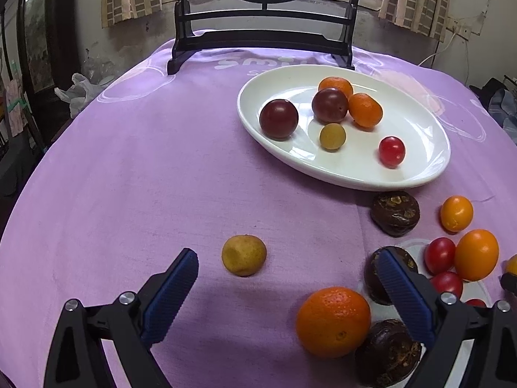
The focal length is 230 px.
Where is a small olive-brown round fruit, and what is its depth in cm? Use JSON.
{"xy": [244, 252], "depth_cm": 13.2}
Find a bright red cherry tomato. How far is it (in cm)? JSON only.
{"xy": [447, 281], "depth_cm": 12.0}
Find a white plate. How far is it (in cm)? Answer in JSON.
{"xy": [355, 166], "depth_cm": 20.9}
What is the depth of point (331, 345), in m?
0.097
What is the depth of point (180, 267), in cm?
9.2
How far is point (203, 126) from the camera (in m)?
0.236
